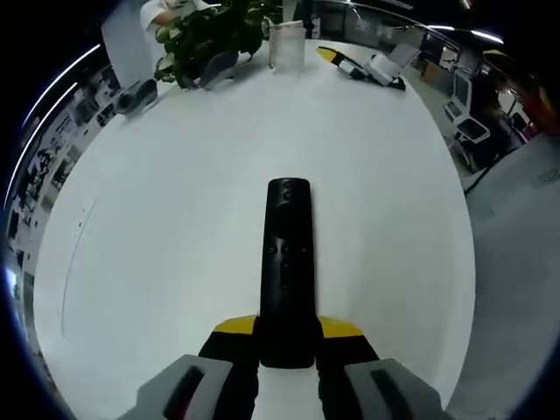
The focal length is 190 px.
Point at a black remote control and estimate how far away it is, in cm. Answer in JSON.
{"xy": [289, 327], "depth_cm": 9.7}
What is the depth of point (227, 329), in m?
0.082
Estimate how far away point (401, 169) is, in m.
0.180
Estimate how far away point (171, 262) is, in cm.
14.1
